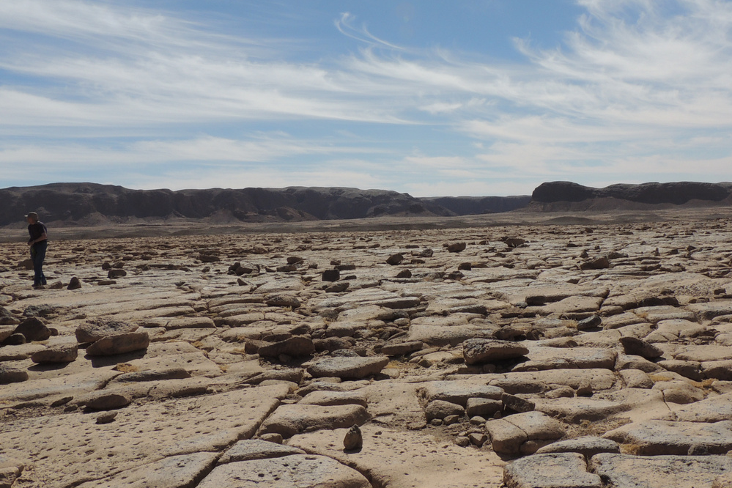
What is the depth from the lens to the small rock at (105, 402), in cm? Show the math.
Opposite edges: (85, 403), (131, 399)
True span across the line of sight ≈ 34.7 cm
Span in the image = √((131 − 85)² + (403 − 399)²) = 46 px
Focal length ≈ 640 px
Distance from the camera = focal length × true span / span in the image = 640 × 34.7 / 46 = 482.8 cm
